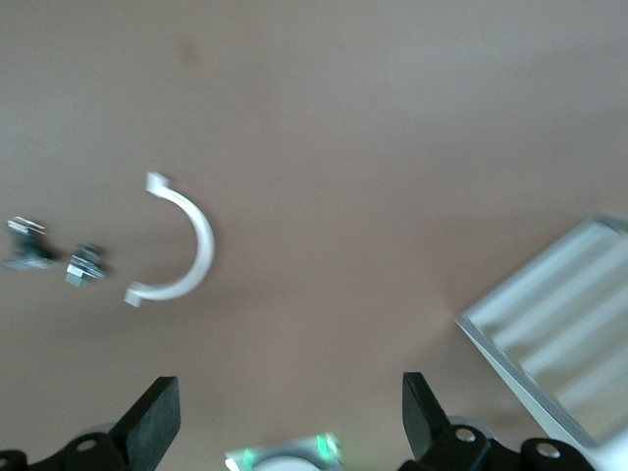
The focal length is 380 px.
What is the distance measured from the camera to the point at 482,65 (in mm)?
522

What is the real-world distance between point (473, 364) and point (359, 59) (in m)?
0.524

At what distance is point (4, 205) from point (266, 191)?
361 mm

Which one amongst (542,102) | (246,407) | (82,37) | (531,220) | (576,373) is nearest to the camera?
(576,373)

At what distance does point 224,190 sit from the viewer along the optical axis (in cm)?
54.0

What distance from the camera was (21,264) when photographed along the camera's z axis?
1.749 feet

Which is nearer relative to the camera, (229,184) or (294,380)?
(229,184)

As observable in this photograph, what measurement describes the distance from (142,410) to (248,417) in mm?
580

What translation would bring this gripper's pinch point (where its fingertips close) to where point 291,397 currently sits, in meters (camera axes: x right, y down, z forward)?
(-0.032, 0.205, 0.476)

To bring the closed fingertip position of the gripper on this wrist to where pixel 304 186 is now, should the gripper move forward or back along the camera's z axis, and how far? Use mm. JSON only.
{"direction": "forward", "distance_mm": 384}

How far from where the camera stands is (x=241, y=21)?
1.589ft

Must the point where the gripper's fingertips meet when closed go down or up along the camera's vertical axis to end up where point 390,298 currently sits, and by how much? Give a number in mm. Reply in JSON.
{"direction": "down", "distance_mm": 32}

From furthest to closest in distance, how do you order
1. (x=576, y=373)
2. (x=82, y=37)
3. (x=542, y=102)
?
(x=542, y=102)
(x=82, y=37)
(x=576, y=373)

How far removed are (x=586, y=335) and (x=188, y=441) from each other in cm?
62.6

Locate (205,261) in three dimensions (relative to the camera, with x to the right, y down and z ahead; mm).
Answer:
(-162, 32, 552)

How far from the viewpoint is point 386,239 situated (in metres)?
0.579

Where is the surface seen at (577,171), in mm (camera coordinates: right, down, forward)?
(396, -104, 574)

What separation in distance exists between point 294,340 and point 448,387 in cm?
28.6

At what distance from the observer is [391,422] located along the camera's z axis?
671 millimetres

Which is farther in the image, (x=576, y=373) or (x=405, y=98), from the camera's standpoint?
(x=405, y=98)

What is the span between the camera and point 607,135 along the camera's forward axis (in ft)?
1.846

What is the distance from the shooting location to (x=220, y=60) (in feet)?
1.623

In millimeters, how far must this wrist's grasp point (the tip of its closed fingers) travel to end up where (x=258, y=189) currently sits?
409

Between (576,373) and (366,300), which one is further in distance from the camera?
(366,300)

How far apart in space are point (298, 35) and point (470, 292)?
462mm

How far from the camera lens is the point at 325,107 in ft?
1.709

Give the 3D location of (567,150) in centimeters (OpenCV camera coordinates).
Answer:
(37.5, -13.4, 56.4)
